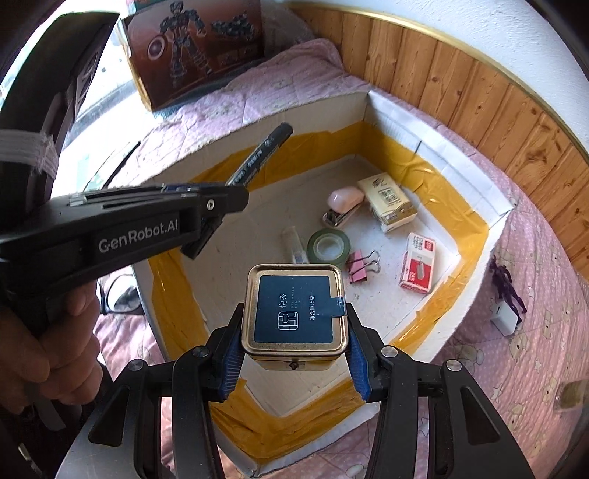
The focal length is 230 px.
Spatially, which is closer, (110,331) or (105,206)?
(105,206)

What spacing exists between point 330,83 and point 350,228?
451mm

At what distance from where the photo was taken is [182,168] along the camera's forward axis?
17.4 cm

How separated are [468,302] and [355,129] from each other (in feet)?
0.848

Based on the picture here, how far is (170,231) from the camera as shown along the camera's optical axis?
7.5cm

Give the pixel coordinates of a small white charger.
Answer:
(508,317)

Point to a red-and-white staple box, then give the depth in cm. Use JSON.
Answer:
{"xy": [418, 264], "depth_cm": 23.4}

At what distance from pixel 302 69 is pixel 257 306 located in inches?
25.42

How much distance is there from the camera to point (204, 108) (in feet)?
1.393

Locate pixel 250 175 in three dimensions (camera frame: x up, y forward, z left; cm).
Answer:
(5.4, 15.8, 3.2)

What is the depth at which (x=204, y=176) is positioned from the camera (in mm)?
199

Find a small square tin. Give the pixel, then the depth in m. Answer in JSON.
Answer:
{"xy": [296, 313], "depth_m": 0.100}

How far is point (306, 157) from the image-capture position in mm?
267

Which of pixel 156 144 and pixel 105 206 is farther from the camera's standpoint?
pixel 156 144

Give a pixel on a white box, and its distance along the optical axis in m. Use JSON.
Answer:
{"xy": [434, 155], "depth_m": 0.207}

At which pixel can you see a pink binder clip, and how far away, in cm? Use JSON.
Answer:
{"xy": [359, 262], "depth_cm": 23.9}

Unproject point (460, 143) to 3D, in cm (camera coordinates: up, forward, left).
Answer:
(24.3, 37.1, -38.0)

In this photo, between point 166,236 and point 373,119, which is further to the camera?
point 373,119

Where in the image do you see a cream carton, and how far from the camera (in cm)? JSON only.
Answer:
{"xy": [390, 201], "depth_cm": 26.1}

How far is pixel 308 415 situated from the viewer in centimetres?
14.0

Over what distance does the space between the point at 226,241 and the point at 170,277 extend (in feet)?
0.303

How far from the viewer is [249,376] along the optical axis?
20.0 centimetres

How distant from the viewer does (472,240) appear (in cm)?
21.1
